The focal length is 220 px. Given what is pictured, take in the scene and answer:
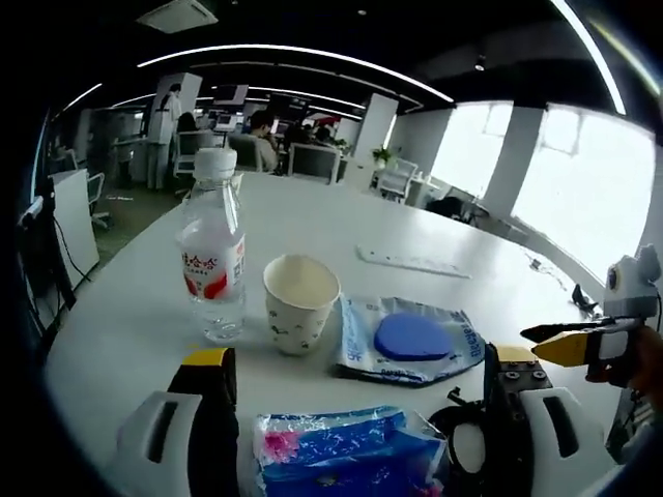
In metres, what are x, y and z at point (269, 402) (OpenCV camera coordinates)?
(-0.072, 0.126, 0.147)

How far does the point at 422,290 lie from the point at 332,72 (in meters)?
5.37

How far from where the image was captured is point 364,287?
0.34 meters

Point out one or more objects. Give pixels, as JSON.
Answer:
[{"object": "water bottle", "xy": [211, 259]}, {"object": "blue plastic packet", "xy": [348, 455]}, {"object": "white worktop", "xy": [124, 321]}, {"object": "empty paper cup", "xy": [301, 303]}, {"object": "coiled black cable", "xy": [461, 444]}]

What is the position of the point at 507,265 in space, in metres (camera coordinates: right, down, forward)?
(0.591, 0.040, 0.693)

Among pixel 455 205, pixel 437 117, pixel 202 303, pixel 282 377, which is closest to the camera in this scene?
pixel 202 303

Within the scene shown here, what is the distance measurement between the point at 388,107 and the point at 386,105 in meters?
0.08

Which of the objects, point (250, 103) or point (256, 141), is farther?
point (250, 103)

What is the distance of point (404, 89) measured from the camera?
13.081 feet

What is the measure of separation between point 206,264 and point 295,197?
553mm

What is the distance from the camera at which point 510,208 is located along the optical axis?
2224 mm

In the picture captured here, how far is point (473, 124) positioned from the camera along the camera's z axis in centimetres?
297.8

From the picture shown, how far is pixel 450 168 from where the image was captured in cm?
355.5

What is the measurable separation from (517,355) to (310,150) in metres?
1.84

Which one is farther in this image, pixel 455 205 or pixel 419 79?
pixel 419 79

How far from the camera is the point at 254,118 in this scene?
5.215ft

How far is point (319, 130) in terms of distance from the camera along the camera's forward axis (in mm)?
5077

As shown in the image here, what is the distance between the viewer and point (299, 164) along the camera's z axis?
66.73 inches
